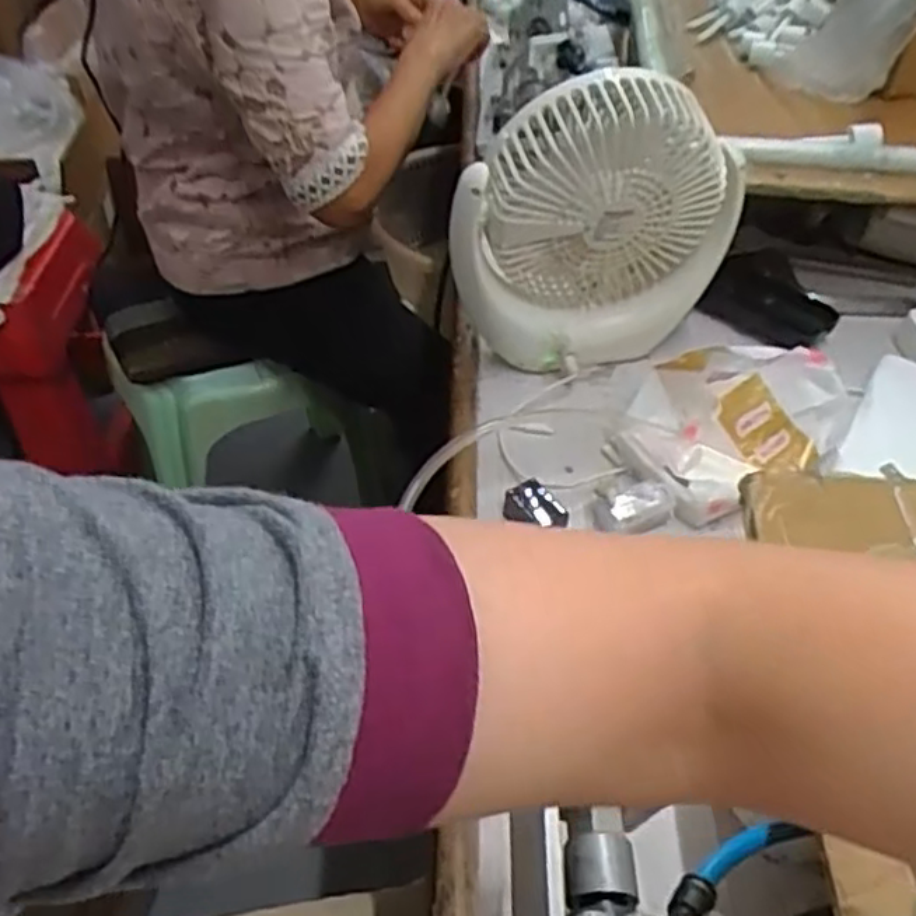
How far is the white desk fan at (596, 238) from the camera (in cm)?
63.1
